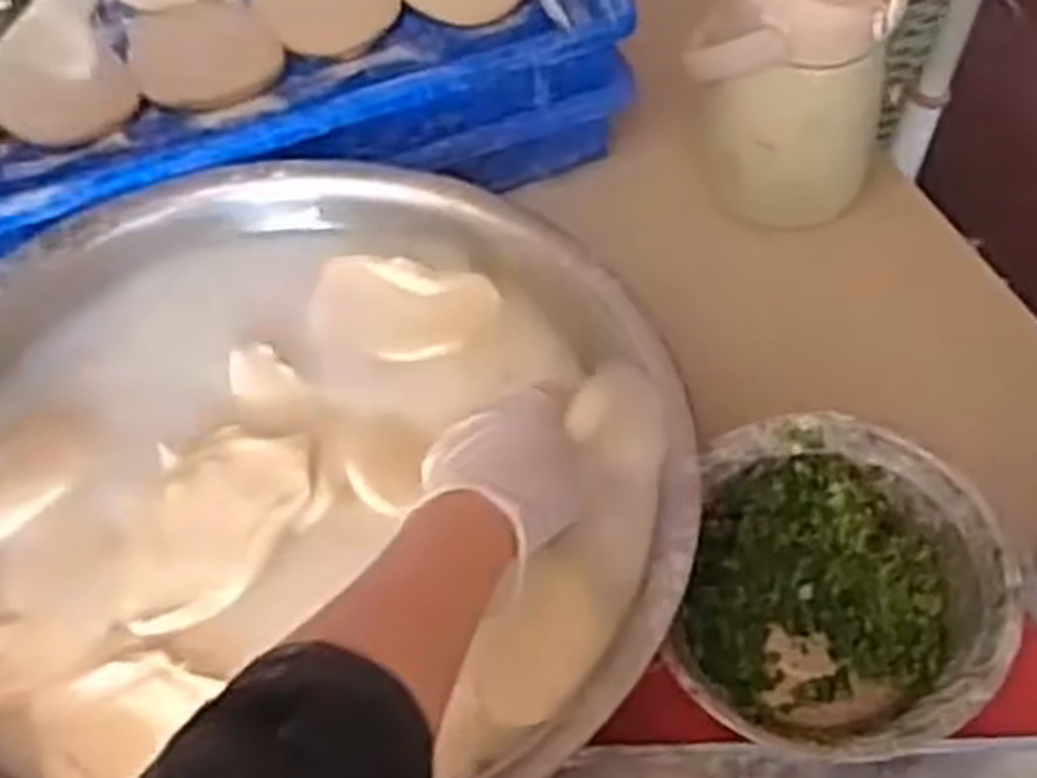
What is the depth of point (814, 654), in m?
0.613
